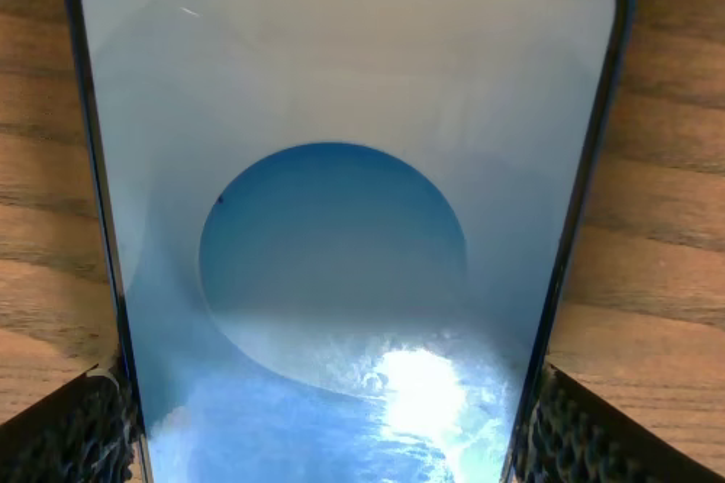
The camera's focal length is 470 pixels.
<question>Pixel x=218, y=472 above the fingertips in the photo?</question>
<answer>No.</answer>
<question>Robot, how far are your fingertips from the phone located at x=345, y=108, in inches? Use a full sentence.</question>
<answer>The straight-line distance between the gripper tips and the phone located at x=345, y=108 is 2.3 inches.</answer>
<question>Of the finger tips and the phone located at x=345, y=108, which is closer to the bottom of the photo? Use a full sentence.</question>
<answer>The finger tips are closer to the bottom edge than the phone located at x=345, y=108.</answer>
